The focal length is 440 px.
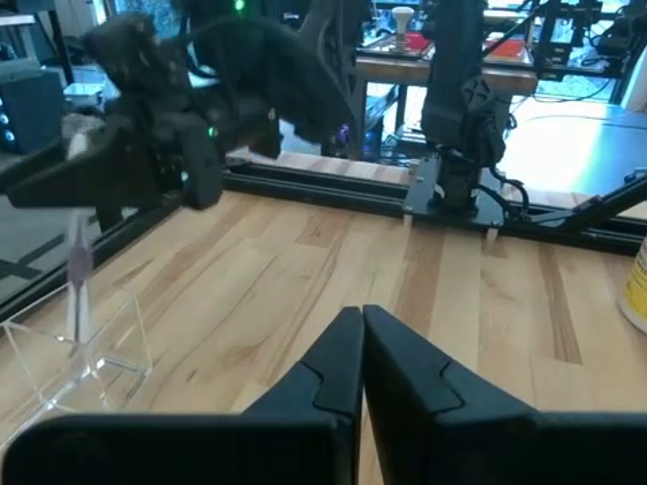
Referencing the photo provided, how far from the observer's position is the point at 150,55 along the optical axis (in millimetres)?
274

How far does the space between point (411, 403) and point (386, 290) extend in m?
0.388

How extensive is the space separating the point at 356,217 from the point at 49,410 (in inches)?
15.55

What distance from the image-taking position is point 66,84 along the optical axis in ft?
12.369

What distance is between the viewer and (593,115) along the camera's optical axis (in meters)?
3.832

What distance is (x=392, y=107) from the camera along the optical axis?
2.778 m

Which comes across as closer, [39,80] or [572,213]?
[572,213]

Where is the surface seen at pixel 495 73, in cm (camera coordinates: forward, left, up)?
(158.8, -62.7, 61.7)

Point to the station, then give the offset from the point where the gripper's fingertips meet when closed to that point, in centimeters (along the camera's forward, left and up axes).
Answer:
(51, 371), offset (23.7, 22.8, -8.3)

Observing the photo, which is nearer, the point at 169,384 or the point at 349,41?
the point at 169,384

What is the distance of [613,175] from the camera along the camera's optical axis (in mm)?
2721

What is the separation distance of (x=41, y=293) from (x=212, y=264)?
16.5 centimetres

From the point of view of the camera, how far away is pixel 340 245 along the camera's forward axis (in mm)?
521

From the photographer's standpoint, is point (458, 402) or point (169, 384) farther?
point (169, 384)

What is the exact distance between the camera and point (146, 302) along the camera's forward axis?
16.70 inches

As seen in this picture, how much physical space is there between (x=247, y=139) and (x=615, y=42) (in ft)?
5.438

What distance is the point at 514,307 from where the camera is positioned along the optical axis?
42.7cm

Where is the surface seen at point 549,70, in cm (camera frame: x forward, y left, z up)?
(174.9, -91.1, 69.3)
